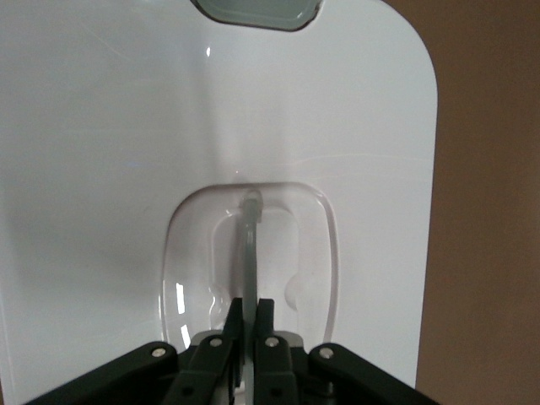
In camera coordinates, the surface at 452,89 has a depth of 36.6 cm.
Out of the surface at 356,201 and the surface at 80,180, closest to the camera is the surface at 80,180.
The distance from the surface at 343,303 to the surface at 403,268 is 4.6 cm.
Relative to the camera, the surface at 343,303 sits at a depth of 20.8 cm.
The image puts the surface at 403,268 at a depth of 21.3 cm.
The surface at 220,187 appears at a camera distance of 18.2 cm.
